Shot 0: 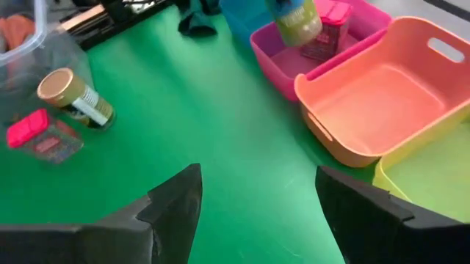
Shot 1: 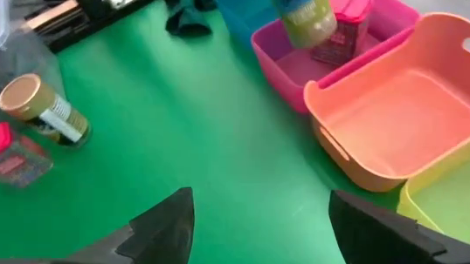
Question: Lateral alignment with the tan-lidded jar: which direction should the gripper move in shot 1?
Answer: left

